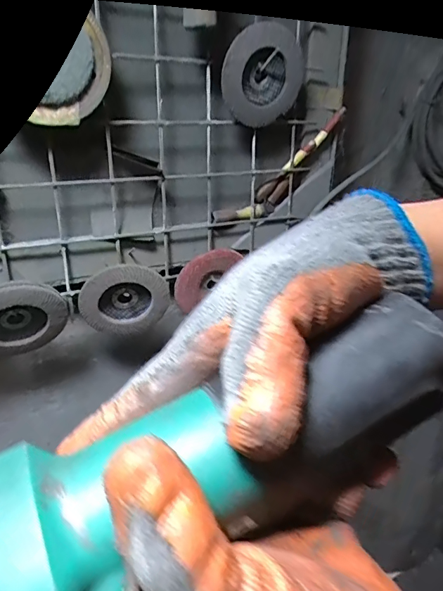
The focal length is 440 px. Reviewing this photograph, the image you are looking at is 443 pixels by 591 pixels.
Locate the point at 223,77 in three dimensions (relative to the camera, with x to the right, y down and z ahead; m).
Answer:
(0.002, -0.209, 0.424)

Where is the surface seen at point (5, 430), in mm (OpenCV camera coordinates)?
(-250, 156, 513)

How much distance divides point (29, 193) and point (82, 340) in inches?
7.39

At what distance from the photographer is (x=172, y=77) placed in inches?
17.98

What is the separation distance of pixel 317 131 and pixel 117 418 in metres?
0.444

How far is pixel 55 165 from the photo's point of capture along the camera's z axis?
0.401 metres

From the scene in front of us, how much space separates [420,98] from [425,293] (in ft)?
1.821

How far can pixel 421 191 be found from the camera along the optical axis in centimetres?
76.6

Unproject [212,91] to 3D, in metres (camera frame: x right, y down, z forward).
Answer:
(-0.009, -0.204, 0.442)

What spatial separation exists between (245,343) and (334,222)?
8.1cm

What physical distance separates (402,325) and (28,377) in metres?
0.448

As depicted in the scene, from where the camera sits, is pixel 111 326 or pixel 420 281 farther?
pixel 111 326

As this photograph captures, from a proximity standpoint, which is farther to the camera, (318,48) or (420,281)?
(318,48)

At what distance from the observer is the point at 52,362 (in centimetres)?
51.3

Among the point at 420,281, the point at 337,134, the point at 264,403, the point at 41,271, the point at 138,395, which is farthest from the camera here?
the point at 337,134

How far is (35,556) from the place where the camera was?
129 mm

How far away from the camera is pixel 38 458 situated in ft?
0.509

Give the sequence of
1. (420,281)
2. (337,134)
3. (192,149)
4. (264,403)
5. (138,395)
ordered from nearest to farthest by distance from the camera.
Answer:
1. (264,403)
2. (138,395)
3. (420,281)
4. (192,149)
5. (337,134)

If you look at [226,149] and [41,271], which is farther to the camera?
[226,149]

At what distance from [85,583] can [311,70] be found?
20.46 inches

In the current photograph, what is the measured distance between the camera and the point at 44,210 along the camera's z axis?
41.7cm

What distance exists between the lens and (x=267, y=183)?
51.0 centimetres

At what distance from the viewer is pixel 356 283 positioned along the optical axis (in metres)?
0.180
